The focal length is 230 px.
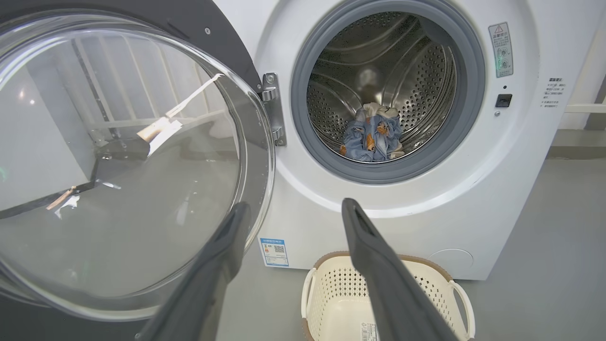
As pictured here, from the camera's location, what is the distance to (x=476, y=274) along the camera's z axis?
0.513m

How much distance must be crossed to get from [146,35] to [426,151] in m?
0.448

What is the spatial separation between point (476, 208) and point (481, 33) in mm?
304

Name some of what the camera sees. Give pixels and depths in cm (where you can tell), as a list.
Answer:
- door [123,161]
- clothes [371,138]: 53.9 cm
- basket [332,284]: 51.5 cm

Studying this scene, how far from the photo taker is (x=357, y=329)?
477 mm

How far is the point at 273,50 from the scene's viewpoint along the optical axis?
36.8 centimetres

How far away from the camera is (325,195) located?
1.611 ft

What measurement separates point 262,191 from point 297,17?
0.264 metres

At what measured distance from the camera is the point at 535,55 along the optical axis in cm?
30.4

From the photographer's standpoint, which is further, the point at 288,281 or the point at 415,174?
the point at 288,281

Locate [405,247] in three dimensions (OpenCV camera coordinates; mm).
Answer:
(228, 184, 503)

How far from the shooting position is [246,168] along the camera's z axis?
32.4 centimetres

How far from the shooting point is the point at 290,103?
16.00 inches

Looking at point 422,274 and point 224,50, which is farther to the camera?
point 422,274

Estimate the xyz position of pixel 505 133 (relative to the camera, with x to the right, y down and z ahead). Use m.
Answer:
(0.341, -0.053, 0.370)

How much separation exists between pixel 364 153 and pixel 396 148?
0.276 ft

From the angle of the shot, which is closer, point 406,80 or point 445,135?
point 445,135

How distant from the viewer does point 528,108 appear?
33.7cm
